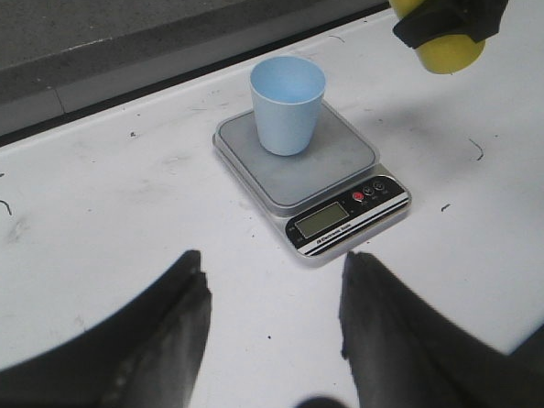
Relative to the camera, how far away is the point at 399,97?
1.975 ft

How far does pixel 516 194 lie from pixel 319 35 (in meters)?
0.38

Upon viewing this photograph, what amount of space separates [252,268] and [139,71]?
0.992 feet

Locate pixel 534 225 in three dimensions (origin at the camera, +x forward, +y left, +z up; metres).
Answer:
(0.474, -0.277, -0.022)

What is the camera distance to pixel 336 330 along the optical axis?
400 millimetres

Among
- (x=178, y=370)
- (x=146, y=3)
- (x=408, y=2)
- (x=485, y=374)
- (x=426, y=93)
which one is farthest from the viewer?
(x=426, y=93)

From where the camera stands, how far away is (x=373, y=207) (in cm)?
45.8

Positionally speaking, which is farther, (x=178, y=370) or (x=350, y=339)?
(x=350, y=339)

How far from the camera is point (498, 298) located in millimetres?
421

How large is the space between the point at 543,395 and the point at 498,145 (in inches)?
21.65

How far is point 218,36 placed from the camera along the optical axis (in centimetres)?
59.1

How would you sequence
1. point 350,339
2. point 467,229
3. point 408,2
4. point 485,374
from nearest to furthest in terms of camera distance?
point 485,374 → point 350,339 → point 408,2 → point 467,229

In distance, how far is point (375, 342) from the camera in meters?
0.10

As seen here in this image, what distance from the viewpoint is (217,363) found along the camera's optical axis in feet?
1.25

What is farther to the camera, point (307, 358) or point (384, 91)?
point (384, 91)

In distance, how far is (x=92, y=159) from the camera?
1.706 feet

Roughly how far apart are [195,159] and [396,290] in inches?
17.64

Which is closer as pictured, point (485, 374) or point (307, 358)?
point (485, 374)

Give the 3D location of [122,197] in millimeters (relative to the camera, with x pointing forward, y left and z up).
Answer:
(487, 161, 7)

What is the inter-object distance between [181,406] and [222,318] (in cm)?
31.5

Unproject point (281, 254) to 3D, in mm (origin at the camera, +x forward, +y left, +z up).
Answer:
(446, -10, -49)

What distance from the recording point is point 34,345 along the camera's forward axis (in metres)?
0.39
